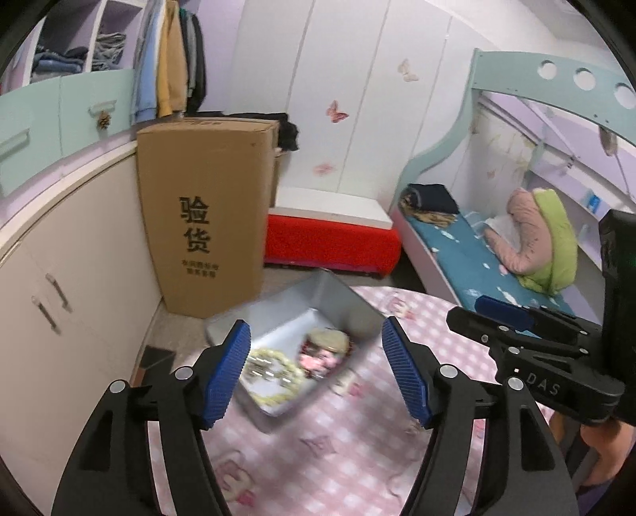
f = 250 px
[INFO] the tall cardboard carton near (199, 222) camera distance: 75.8 cm
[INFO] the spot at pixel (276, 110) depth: 114.1 cm
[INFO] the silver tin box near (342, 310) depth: 26.9 cm
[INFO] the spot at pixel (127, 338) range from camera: 68.6 cm
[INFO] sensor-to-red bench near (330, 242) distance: 128.4 cm
